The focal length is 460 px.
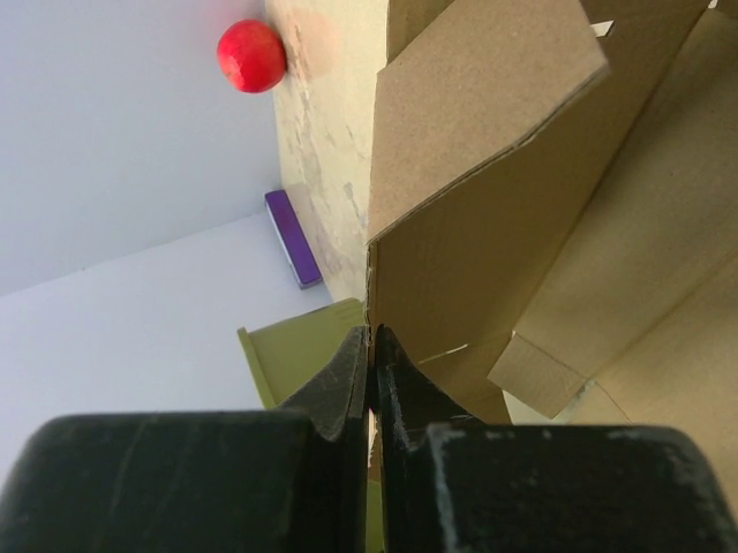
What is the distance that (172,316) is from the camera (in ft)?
2.647

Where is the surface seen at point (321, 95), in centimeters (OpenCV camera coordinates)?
(-5.9, -19.6, 46.9)

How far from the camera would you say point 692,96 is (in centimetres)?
14.2

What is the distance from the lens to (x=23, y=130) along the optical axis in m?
0.525

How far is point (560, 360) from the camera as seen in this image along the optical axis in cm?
24.2

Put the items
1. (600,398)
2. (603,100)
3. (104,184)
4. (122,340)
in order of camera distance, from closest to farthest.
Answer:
(603,100)
(600,398)
(104,184)
(122,340)

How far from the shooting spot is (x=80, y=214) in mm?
682

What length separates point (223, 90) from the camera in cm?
61.0

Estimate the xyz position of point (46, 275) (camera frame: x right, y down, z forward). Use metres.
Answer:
(-0.568, -0.013, 0.767)

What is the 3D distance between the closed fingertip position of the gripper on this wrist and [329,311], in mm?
375

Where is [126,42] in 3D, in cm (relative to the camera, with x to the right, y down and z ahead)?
(-27.7, -26.6, 49.3)

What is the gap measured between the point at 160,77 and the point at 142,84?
0.92 inches

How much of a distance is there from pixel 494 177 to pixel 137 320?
80.0 centimetres

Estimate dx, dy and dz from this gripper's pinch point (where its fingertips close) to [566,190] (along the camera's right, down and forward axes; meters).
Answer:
(0.074, -0.054, 0.025)

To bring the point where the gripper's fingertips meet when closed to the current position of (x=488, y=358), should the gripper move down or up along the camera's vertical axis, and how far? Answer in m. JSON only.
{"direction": "down", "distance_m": 0.025}

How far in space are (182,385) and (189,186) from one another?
1.103 feet

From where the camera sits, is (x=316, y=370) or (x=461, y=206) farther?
(x=316, y=370)

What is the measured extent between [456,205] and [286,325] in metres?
0.384

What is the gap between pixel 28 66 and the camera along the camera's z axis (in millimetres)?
467

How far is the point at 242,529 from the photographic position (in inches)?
1.13

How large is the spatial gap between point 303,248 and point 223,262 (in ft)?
0.528

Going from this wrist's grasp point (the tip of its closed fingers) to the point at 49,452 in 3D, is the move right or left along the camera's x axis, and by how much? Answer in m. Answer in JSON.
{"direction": "left", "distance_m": 0.022}

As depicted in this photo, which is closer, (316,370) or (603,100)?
(603,100)

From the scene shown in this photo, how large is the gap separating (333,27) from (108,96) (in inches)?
12.95

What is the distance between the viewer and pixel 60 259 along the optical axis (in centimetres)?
74.8

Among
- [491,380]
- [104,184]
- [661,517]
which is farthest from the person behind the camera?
[104,184]

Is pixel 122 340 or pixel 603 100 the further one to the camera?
pixel 122 340
